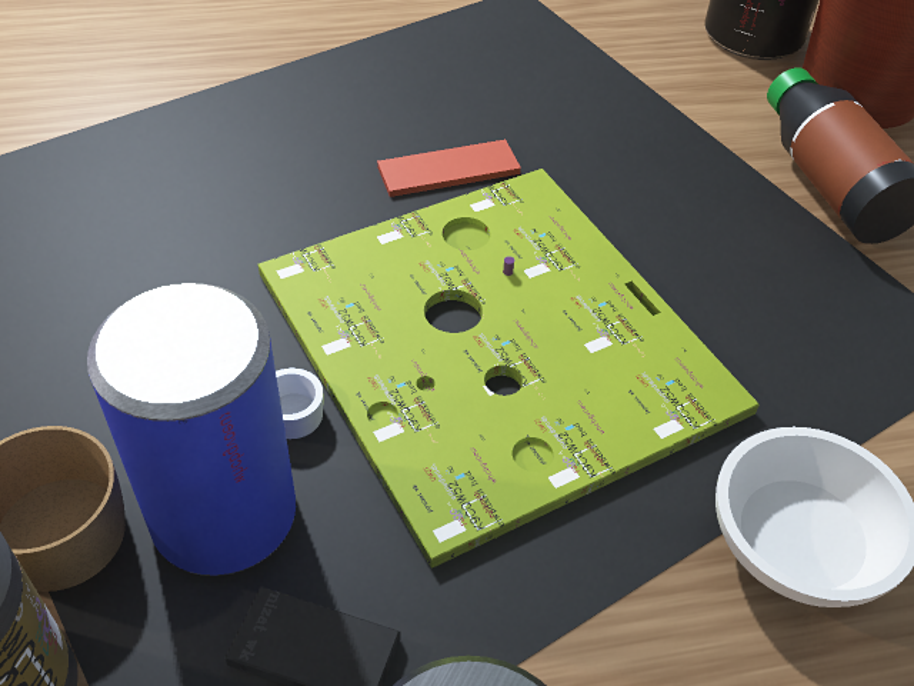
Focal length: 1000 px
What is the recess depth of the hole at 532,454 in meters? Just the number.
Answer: 0.003
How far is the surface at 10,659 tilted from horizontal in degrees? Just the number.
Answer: 90
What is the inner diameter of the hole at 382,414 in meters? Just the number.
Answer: 0.015
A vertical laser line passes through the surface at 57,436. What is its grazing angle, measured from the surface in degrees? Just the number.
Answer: 2
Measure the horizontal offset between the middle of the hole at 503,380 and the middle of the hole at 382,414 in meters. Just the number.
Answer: 0.064
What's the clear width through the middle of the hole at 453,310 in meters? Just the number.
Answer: 0.032
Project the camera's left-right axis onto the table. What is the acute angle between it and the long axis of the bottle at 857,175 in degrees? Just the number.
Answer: 74
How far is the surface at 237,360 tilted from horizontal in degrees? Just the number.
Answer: 0
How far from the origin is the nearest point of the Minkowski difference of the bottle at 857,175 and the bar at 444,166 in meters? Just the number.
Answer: 0.166
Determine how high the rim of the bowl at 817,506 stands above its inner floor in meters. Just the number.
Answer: 0.021
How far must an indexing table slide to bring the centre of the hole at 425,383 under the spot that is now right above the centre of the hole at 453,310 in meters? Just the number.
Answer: 0.052
